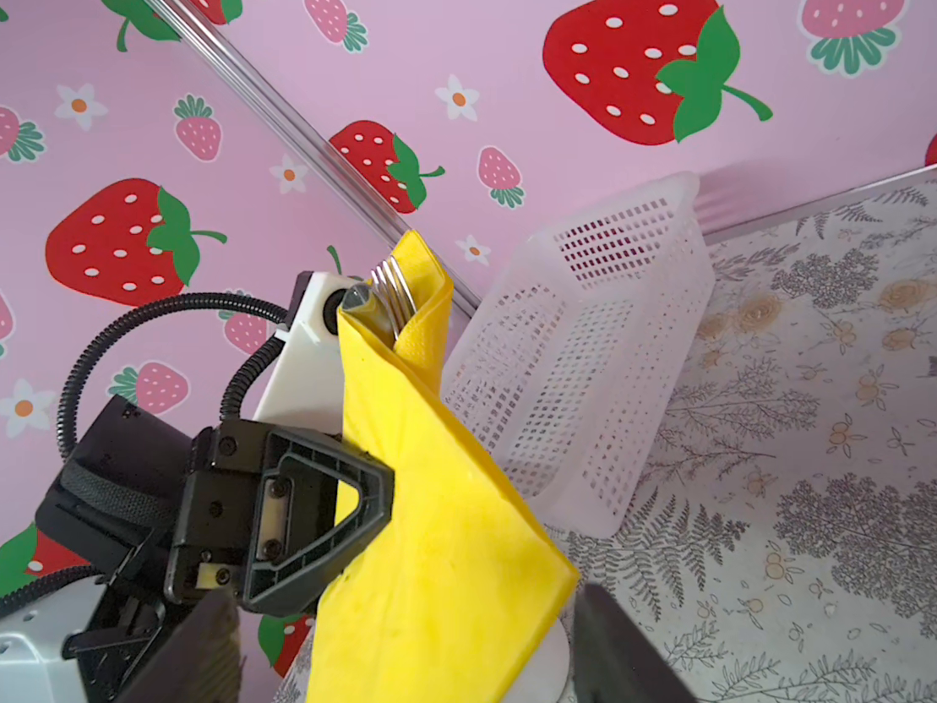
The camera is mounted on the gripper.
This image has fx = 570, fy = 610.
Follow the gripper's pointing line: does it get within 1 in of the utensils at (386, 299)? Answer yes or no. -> yes
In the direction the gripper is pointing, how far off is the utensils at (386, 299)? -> 5 in
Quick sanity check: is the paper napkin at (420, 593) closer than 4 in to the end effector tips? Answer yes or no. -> yes
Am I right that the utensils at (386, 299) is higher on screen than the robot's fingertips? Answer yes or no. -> yes
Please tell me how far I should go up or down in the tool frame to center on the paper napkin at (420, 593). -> down by 2 in
